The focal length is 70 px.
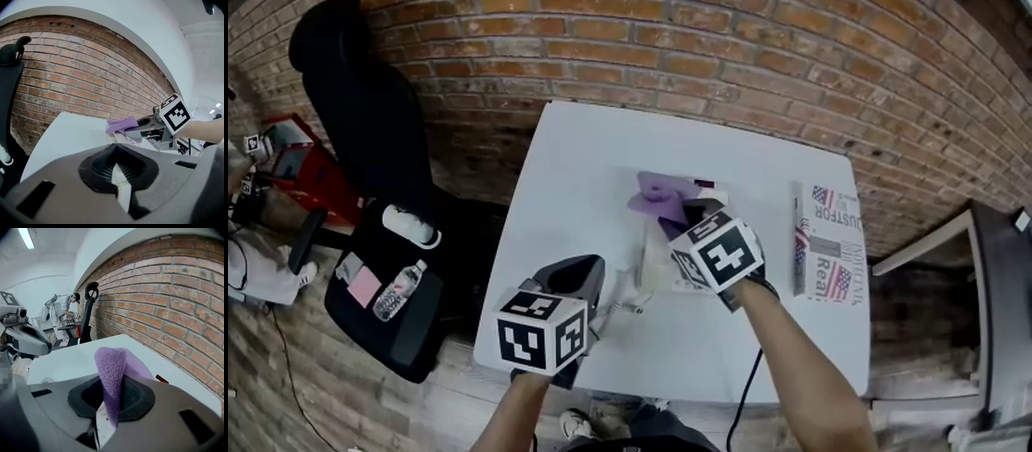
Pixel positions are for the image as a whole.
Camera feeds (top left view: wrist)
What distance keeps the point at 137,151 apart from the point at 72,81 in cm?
49.4

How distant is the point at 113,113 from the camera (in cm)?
58.0

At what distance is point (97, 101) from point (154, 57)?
646mm

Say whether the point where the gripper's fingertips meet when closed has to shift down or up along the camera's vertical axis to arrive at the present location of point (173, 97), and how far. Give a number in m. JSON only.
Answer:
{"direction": "up", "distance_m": 0.089}

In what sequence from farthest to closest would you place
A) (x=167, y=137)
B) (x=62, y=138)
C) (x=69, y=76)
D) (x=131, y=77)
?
(x=131, y=77)
(x=69, y=76)
(x=62, y=138)
(x=167, y=137)

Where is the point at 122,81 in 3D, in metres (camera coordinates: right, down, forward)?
(0.086, -0.253, 0.506)

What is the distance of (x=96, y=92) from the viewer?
0.464m

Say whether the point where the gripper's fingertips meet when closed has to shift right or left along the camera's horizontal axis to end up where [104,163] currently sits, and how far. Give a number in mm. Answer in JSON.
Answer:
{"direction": "left", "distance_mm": 23}

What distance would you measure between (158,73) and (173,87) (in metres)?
0.463

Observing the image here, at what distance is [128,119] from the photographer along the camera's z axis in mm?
207

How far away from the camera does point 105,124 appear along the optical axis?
48.6cm

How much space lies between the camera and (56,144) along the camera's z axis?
181mm

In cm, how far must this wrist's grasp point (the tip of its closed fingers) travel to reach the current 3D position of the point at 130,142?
13.1

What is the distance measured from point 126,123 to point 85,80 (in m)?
0.391

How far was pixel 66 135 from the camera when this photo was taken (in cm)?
24.5

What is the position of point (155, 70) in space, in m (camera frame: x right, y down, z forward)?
(0.487, -0.469, 0.588)

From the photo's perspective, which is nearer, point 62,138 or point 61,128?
point 62,138

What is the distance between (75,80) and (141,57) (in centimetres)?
59.9

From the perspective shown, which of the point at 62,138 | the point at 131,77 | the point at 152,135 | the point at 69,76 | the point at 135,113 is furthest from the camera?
the point at 135,113

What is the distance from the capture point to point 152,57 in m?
0.450

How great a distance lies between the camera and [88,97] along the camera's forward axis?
0.454 meters

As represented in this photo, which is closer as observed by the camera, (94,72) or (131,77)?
(94,72)

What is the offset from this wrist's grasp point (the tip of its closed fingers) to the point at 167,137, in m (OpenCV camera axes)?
(0.125, 0.012, 0.019)

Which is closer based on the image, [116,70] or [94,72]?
[94,72]

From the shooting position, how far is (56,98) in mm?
373

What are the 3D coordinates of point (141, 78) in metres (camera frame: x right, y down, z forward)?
(0.276, -0.322, 0.559)

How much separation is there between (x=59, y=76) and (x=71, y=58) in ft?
0.458
